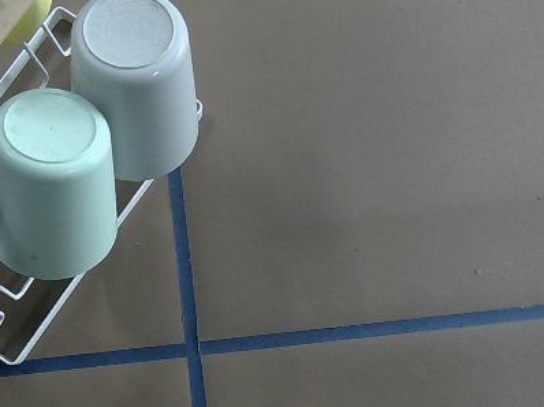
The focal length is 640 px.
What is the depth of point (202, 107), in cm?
46.0
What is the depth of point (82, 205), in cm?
31.4
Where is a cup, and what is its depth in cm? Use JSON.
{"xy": [130, 38], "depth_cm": 30.0}
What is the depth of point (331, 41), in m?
0.47
